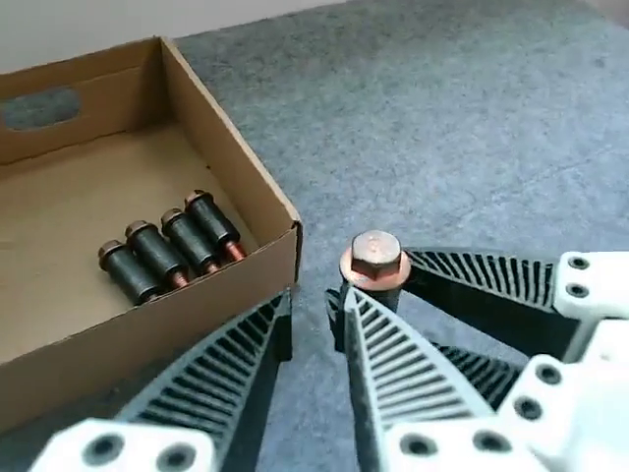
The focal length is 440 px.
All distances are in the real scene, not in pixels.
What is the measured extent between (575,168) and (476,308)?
29.0 centimetres

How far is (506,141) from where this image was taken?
378 millimetres

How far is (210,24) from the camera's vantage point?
17.23 inches

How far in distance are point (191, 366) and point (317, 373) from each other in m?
0.16

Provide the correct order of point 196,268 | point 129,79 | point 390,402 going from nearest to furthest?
point 390,402 < point 196,268 < point 129,79

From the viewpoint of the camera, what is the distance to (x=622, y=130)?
40.1 cm

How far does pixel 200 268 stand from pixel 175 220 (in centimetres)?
3.2

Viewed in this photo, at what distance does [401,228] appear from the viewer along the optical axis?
31.0cm

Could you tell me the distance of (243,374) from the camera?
0.10 m

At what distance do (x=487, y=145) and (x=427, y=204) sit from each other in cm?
9.3

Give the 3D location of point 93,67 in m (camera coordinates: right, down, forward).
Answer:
(-0.146, -0.111, 0.295)

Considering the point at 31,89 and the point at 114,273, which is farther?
the point at 31,89

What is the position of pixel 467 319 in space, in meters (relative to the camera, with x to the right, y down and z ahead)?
(0.049, 0.026, 0.141)

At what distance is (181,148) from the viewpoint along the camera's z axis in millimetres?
332

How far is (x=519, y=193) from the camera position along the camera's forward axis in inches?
13.41

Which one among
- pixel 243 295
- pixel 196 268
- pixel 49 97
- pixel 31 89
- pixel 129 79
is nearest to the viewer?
pixel 243 295

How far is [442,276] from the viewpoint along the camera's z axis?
0.14 m

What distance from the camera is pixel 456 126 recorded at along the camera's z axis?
1.260ft

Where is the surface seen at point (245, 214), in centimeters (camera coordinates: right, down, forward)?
(-4.5, -1.4, 28.6)

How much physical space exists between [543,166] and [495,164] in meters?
0.04

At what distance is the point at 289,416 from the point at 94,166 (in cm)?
21.8

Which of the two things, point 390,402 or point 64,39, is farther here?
point 64,39

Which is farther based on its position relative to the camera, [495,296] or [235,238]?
[235,238]
